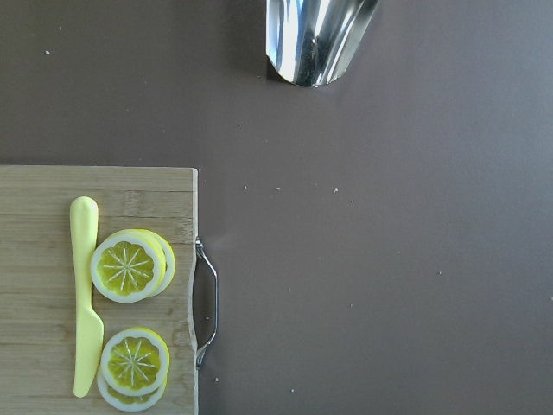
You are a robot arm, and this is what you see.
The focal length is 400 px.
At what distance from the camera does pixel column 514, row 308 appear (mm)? 368 mm.
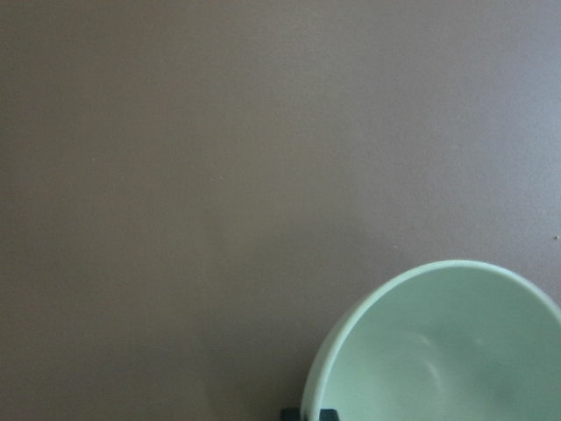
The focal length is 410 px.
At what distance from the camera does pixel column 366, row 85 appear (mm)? 256 mm.
